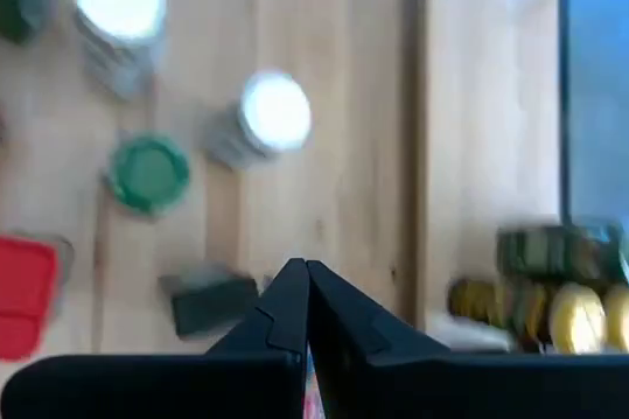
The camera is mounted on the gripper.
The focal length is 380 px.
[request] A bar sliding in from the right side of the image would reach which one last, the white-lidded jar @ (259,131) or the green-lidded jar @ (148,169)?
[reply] the green-lidded jar
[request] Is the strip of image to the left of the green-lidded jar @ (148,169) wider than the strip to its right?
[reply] no
